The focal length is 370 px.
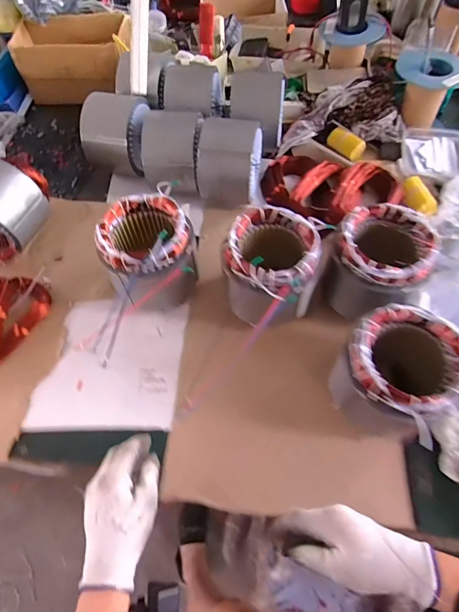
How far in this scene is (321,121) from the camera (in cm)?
88.3

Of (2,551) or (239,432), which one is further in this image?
(2,551)

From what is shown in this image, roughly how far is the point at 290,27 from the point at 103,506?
4.075 feet

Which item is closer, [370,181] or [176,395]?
[176,395]

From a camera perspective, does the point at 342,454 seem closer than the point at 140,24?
Yes

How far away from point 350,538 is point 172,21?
1464 mm

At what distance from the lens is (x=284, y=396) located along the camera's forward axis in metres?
0.605

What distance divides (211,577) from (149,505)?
80.5 centimetres

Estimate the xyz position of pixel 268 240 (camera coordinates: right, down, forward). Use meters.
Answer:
(0.062, -0.105, 0.596)

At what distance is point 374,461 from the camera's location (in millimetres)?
550

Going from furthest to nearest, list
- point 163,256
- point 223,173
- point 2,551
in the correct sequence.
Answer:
point 2,551
point 223,173
point 163,256

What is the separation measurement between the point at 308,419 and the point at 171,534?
0.796 m

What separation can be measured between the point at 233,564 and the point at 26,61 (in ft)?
4.624

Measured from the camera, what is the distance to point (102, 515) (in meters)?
0.349

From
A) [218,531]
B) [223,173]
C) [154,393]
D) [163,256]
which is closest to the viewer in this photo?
[163,256]

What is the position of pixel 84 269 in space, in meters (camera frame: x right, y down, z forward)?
(-0.294, -0.075, 0.750)

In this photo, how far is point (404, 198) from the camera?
2.539 feet

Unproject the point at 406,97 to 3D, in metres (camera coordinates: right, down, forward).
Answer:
(0.408, -0.479, 0.849)

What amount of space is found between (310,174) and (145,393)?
0.548 metres

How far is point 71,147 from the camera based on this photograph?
93.9cm

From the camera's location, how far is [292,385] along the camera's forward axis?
1.994ft

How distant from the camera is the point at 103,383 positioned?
2.025 feet

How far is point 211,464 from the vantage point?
0.563 meters
